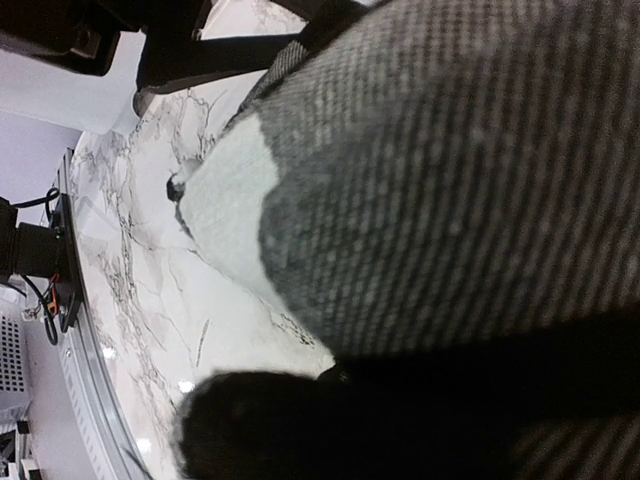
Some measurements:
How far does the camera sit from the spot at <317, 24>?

approx. 0.099 meters

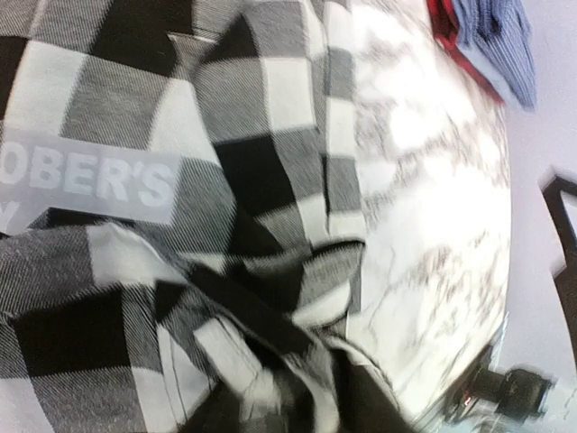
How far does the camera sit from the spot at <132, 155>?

approx. 0.105 meters

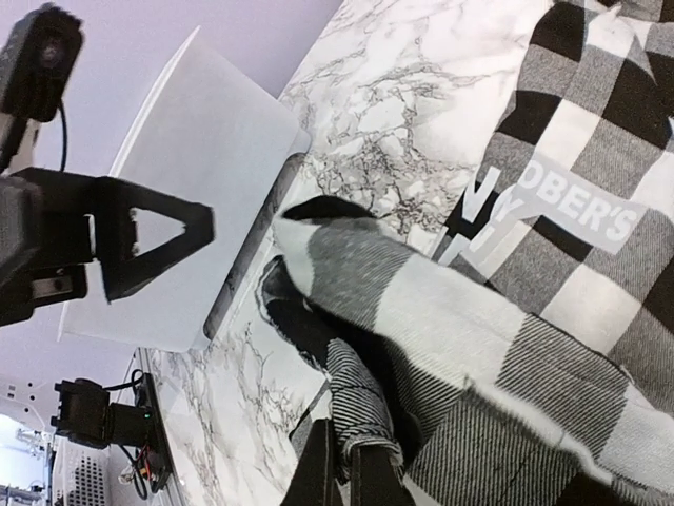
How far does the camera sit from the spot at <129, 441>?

approx. 0.404 meters

